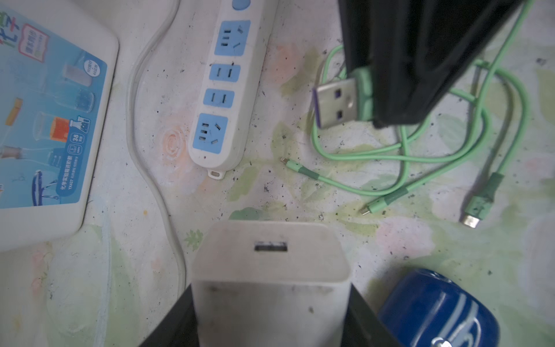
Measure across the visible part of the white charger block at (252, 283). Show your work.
Real size ~ 5.0 cm
Edges: (191, 283), (350, 283)
Size in pixels = 350 - 191 = 159 px
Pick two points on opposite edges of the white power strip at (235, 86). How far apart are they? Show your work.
Real size ~ 5.6 cm
Edges: (203, 79), (256, 91)
Size in pixels = sqrt((256 - 203)**2 + (91 - 79)**2) = 54 px
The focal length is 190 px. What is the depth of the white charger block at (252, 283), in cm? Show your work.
Distance from the camera = focal length * real size / size in pixels = 190 * 5.0 / 159 = 6.0 cm
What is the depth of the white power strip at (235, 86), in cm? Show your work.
Distance from the camera = focal length * real size / size in pixels = 190 * 5.6 / 54 = 19.7 cm
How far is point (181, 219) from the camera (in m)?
0.226
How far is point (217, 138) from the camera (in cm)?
18.7
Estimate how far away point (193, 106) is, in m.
0.236
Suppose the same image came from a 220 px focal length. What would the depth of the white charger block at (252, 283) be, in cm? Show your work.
Distance from the camera = focal length * real size / size in pixels = 220 * 5.0 / 159 = 6.9 cm
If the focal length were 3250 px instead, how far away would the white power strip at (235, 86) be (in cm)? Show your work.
Distance from the camera = focal length * real size / size in pixels = 3250 * 5.6 / 54 = 337.0 cm
